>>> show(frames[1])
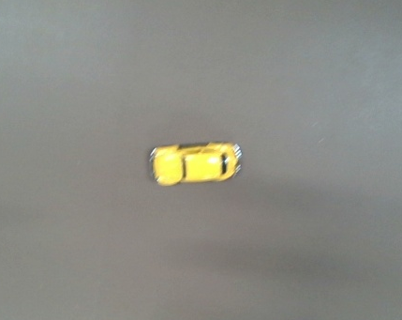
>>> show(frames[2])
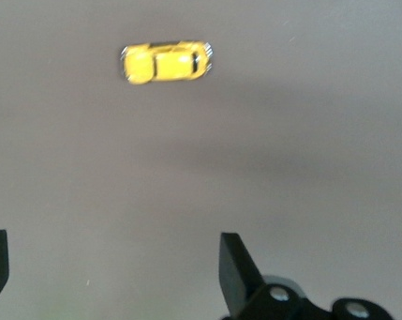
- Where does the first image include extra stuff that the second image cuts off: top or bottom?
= top
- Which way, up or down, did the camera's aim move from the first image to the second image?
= down
